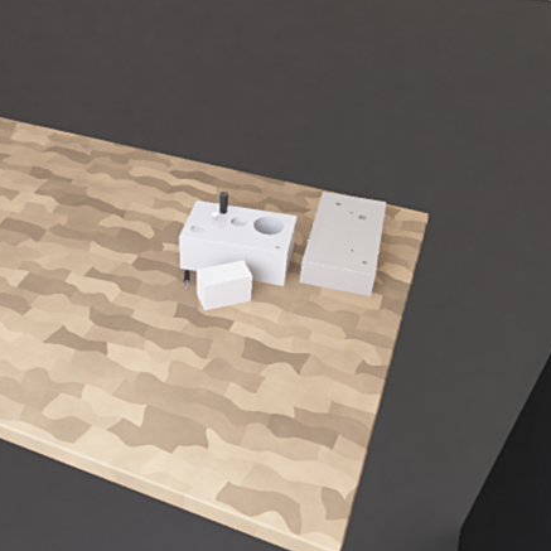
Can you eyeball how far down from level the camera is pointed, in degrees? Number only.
40
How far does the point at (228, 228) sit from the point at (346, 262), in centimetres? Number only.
17.1
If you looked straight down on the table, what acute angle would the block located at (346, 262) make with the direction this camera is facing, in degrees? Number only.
8
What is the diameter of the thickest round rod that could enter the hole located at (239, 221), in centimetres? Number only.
2.5
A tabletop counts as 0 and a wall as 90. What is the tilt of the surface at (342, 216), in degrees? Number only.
0
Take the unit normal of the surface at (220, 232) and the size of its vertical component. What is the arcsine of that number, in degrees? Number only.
90
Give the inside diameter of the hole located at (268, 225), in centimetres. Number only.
4.4
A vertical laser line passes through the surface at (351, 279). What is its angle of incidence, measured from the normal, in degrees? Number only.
90
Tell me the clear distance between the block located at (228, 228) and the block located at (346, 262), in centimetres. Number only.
2.1
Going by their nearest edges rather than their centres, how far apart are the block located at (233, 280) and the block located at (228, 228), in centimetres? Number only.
1.4
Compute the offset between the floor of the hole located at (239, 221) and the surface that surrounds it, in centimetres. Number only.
0.9
